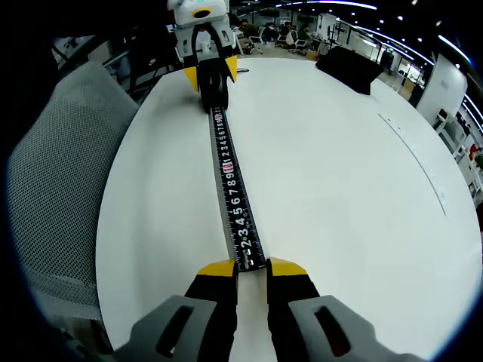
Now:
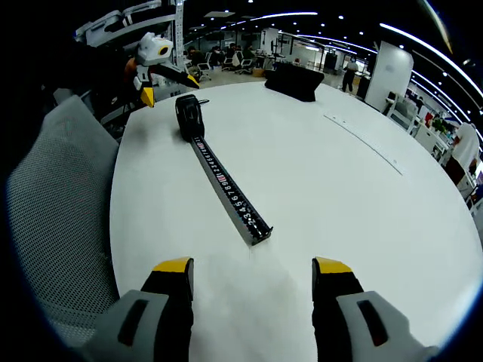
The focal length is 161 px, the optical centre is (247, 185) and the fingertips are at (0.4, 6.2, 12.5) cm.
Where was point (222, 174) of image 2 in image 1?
[231, 161]
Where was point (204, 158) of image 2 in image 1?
[215, 135]
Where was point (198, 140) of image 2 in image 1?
[217, 111]
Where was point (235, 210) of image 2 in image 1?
[228, 212]
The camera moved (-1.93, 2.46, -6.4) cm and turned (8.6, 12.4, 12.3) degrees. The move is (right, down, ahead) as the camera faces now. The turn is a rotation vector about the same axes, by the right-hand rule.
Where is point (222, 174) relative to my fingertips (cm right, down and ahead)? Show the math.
In image 1: (231, 161)
Lens distortion: small
Corrected for the turn = (231, 161) rotated by (-8.6, -12.4, -12.3) degrees = (193, 193)
Disparity in x = 193 - 222 = -29 px
Pixels from centre = 193 - 247 = -54 px
Depth = (focal length · move right - pixels from centre · move ahead) / disparity = (161 · (-1.93) - (-54) · (-6.4)) / (-29) = (-310.73 - 345.6) / (-29) = -656.33 / (-29) = 22.6 cm
Right of the camera = (x - centre x) · depth / focal length = (222 - 247) · 22.6 / 161 = -3.5 cm
Down from the camera = (y - centre y) · depth / focal length = (174 - 185) · 22.6 / 161 = -1.5 cm
Offset = (right, down, depth) - fingertips = (-3.5, -1.5, 22.6) - (0.4, 6.2, 12.5) = (-3.9, -7.7, 10.1) cm
Between the fingers? no
